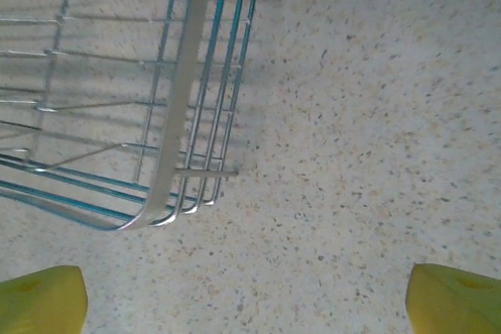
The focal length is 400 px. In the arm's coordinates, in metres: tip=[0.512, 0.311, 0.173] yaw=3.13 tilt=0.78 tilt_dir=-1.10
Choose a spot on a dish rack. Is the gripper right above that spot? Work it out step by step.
Dish rack: at (80, 78)
Where the gripper would land: (354, 248)
Offset right in the image ≈ -0.224 m
Offset up in the image ≈ 0.139 m
Image right, in the arm's axes = (cos(yaw), sin(yaw)) = (cos(3.13), sin(3.13)) = (-1.000, 0.012)
Image up, in the arm's axes = (-sin(yaw), cos(yaw)) = (-0.012, -1.000)
Move = offset right × image right + offset up × image up = -0.224 × (-1.000, 0.012) + 0.139 × (-0.012, -1.000) = (0.222, -0.142) m
Goal = tip + move = (0.512, 0.311) + (0.222, -0.142) = (0.734, 0.169) m
Distance to move = √(0.222² + (-0.142)²) = 0.264 m
Lined up (within 0.02 m)? 0.264 ≥ 0.02, so no
